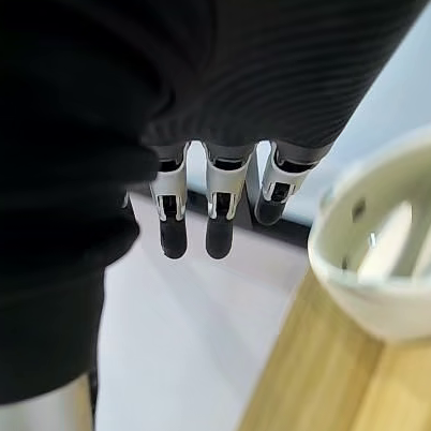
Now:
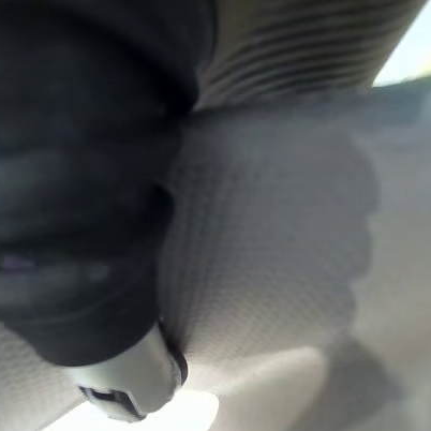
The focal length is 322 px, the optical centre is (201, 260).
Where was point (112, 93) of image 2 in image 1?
on the gripper
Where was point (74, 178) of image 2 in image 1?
on the gripper
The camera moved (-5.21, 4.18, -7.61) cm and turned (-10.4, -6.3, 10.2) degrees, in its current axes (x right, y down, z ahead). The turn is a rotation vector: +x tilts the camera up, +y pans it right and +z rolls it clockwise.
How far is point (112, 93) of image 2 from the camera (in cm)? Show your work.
Match in image 1: it moves with the camera, so can't triangulate
Depth ≈ 4.5 cm
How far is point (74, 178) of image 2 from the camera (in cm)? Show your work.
Match in image 1: it moves with the camera, so can't triangulate
Depth ≈ 4.9 cm
